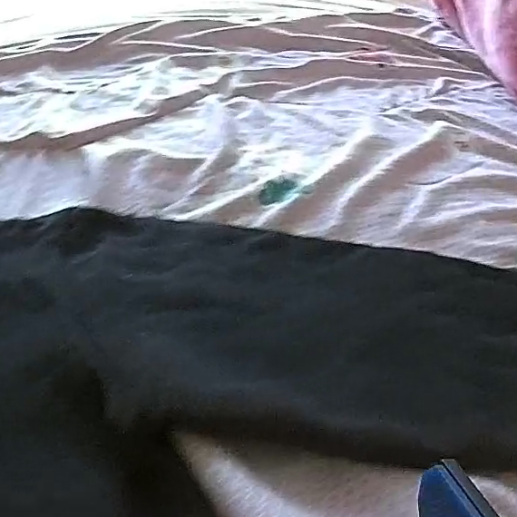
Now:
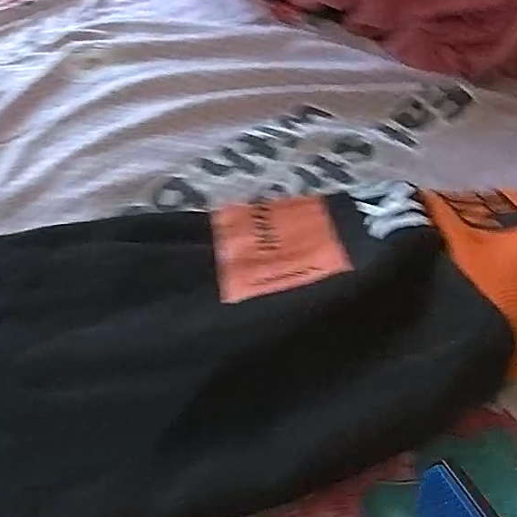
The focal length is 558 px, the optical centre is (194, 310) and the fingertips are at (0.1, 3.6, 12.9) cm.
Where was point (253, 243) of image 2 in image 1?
out of view
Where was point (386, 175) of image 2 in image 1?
out of view
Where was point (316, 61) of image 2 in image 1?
out of view
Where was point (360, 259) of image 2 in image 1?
out of view
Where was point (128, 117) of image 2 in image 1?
[505, 201]
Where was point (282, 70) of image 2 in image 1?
out of view
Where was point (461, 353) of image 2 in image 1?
out of view
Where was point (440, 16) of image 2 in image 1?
out of view
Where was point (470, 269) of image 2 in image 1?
out of view
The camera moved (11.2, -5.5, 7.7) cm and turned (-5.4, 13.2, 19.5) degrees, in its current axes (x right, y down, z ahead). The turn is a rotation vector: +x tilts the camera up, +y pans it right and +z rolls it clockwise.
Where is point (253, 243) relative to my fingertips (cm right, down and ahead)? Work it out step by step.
Same point in image 1: out of view, so can't triangulate
Depth by eye ~ 18.8 cm
Right of the camera = (x - centre x) * depth / focal length = (253 - 194) * 18.8 / 558 = 2.0 cm
Down from the camera = (y - centre y) * depth / focal length = (243 - 310) * 18.8 / 558 = -2.3 cm
Offset = (right, down, depth) - fingertips = (2.0, -2.3, 18.8) - (0.1, 3.6, 12.9) = (1.9, -5.9, 5.9) cm
Between the fingers? no
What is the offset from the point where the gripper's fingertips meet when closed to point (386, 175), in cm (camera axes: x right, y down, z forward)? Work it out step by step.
Same point in image 1: out of view, so can't triangulate
Depth by eye ~ 20.7 cm
Right of the camera ~ 7.6 cm
Down from the camera ~ -5.3 cm
Offset = (right, down, depth) - fingertips = (7.6, -5.3, 20.7) - (0.1, 3.6, 12.9) = (7.5, -8.9, 7.8) cm
Between the fingers? no
